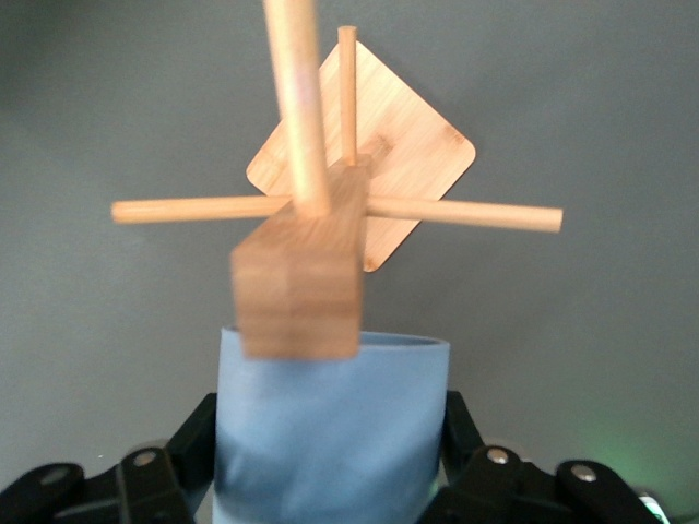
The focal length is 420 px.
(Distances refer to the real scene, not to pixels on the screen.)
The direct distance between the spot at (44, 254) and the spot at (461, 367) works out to 47.2 centimetres.
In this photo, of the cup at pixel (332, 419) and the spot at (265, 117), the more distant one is the spot at (265, 117).
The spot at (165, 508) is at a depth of 8.5 centimetres.
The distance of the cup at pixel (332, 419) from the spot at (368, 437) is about 1.1 centimetres.
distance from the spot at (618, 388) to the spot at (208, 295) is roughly 46.8 centimetres
